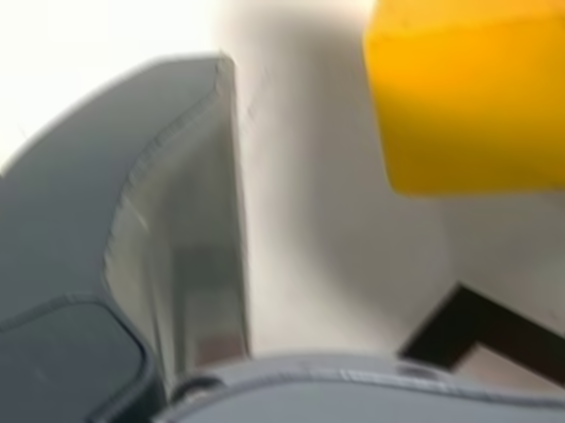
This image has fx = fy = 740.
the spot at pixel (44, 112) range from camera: 23.1 centimeters.
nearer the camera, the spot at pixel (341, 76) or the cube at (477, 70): The cube at (477, 70).
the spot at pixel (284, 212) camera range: 23.2 centimeters.
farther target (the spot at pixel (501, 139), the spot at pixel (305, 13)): The spot at pixel (305, 13).
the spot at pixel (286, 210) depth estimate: 23.2 centimeters.
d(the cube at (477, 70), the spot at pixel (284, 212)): 9.7 centimeters.
